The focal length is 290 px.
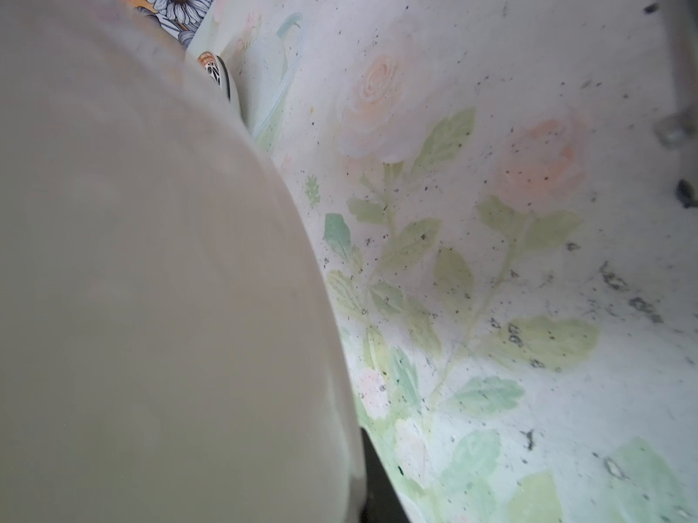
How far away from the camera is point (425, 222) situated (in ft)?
0.75

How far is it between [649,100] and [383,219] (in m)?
0.15

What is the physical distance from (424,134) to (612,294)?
0.15m

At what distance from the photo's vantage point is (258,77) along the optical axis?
1.358 feet

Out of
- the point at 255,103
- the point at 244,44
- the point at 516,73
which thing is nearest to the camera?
the point at 516,73

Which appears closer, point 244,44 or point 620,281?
point 620,281

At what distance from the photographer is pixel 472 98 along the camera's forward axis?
21.0 centimetres

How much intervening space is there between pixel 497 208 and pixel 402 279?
0.260 feet

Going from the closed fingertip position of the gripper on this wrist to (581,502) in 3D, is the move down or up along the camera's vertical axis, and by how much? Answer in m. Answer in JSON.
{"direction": "down", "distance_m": 0.062}

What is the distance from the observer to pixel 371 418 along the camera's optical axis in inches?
9.81

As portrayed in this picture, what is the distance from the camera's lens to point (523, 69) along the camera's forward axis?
192mm

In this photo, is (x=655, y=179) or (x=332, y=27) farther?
(x=332, y=27)

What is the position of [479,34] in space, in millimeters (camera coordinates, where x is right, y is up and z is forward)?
(83, 139, 211)

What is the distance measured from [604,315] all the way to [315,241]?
22.7 cm

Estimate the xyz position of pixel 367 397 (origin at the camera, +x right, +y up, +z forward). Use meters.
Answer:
(0.014, -0.112, 0.254)

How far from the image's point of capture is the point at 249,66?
0.43 metres

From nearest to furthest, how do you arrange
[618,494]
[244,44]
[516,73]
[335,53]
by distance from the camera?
[618,494] < [516,73] < [335,53] < [244,44]

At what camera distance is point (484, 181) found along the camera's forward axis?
201 millimetres

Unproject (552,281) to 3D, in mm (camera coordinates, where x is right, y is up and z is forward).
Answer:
(111, -11, 174)

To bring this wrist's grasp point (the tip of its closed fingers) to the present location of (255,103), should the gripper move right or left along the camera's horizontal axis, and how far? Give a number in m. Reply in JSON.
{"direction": "left", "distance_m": 0.125}

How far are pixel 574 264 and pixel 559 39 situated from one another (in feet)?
0.38

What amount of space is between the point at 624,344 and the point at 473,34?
19.5 centimetres

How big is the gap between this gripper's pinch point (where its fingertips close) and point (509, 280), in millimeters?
151

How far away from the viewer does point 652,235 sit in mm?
151

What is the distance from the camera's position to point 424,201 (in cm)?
22.9

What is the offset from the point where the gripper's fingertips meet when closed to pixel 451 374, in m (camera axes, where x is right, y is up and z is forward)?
(0.080, -0.018, 0.117)

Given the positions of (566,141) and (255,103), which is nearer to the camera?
(566,141)
